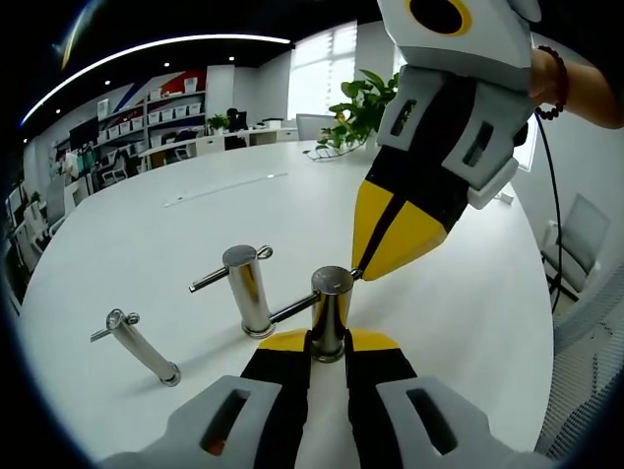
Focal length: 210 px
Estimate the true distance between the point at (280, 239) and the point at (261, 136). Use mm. approx 3616 millimeters
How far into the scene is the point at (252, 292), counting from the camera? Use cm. Close to 11.0 centimeters.
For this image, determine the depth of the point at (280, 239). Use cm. The point at (280, 239) sits about 23.9 centimeters away.
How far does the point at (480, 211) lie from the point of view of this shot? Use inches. About 14.2 inches from the camera.
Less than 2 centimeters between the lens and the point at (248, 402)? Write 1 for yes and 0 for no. 0
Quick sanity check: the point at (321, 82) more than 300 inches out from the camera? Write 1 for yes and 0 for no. 0
